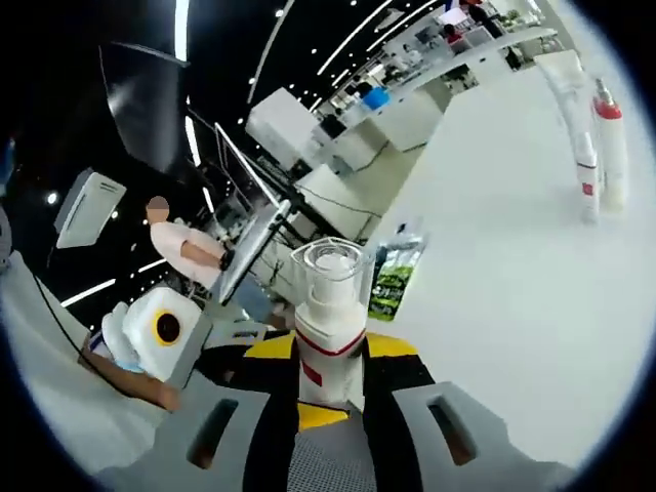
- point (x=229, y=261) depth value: 63.2cm
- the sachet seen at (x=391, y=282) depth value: 33.8cm
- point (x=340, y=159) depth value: 405.7cm
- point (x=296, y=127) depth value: 412.3cm
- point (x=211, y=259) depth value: 120.6cm
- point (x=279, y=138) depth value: 415.5cm
